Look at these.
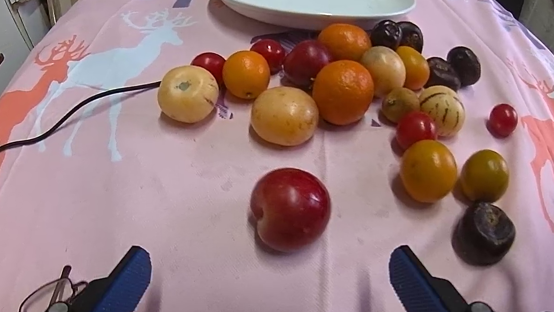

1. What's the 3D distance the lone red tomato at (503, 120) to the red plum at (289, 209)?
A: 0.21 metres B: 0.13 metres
A
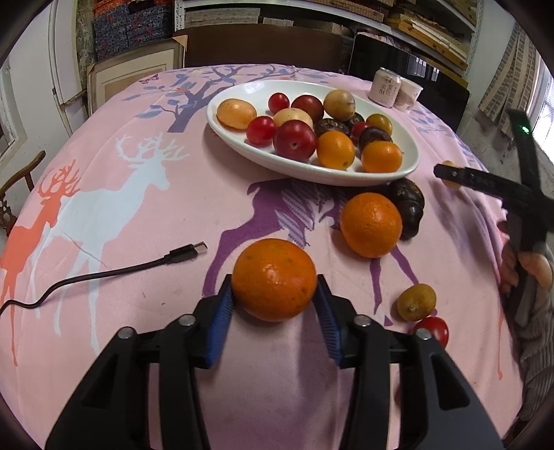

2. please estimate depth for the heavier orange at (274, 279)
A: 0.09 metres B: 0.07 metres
A
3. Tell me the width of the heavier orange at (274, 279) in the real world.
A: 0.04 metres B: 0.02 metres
A
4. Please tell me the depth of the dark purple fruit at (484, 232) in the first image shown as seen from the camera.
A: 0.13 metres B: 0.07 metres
A
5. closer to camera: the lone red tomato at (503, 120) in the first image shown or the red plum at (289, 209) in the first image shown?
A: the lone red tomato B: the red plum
B
